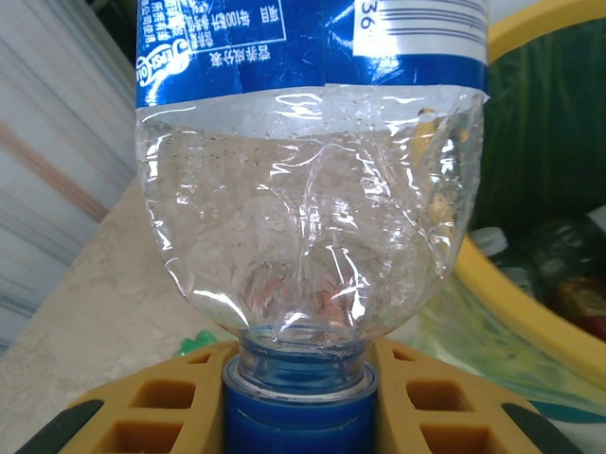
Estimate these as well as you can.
If I'm looking through this camera, how far away is the bin seen at [535, 317] in centimetres? Tell me briefly.

The camera is 15.9 cm from the bin seen at [535, 317].

how far is it the point at [604, 261] to the bin seen at [535, 317]
[centimetres] Tell me briefly.

Estimated: 30.5 cm.

I want the one farther from the camera, the point at [604, 261] or the point at [483, 428]. Tell me briefly.

Farther: the point at [604, 261]

